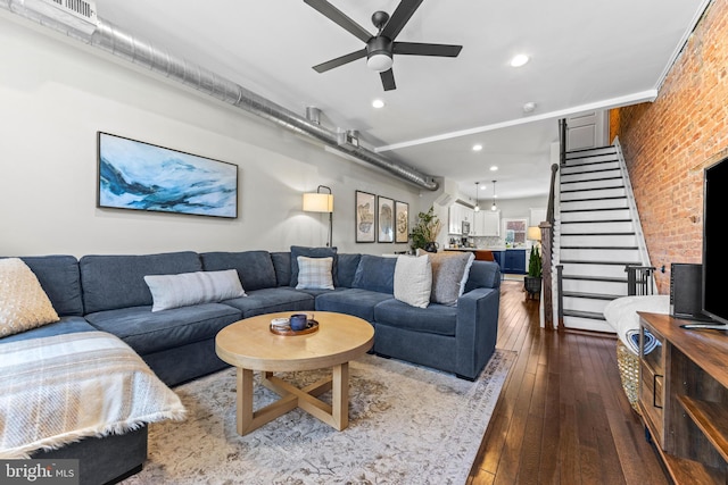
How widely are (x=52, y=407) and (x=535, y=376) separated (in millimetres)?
2790

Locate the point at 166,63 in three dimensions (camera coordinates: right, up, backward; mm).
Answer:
(-1562, 1422, -2457)

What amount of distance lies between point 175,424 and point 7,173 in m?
2.15

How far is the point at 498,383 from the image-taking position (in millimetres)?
2260

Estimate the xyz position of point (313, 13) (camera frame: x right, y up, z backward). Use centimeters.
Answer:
(-37, 167, -225)

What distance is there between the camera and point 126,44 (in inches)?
88.6

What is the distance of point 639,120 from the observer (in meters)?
4.09

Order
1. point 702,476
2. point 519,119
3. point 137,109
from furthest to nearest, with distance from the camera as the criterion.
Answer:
1. point 519,119
2. point 137,109
3. point 702,476

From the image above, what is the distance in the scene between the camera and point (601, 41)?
2.58m

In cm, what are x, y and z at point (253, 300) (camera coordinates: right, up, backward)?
(-99, -52, -278)

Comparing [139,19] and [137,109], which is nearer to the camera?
[139,19]

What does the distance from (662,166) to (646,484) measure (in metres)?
3.25

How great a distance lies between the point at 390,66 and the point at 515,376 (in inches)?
99.4

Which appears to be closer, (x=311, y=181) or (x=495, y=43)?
(x=495, y=43)

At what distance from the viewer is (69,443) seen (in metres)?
1.15

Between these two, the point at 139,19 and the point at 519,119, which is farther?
the point at 519,119

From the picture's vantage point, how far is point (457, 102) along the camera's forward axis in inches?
145

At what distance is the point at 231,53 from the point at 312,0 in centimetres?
138

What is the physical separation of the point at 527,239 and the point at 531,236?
6.83 ft

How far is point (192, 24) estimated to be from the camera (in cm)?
239

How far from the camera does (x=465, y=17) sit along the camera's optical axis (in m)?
2.29

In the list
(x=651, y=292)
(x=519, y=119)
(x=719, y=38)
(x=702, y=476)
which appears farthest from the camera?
(x=519, y=119)

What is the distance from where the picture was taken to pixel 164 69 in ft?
8.11
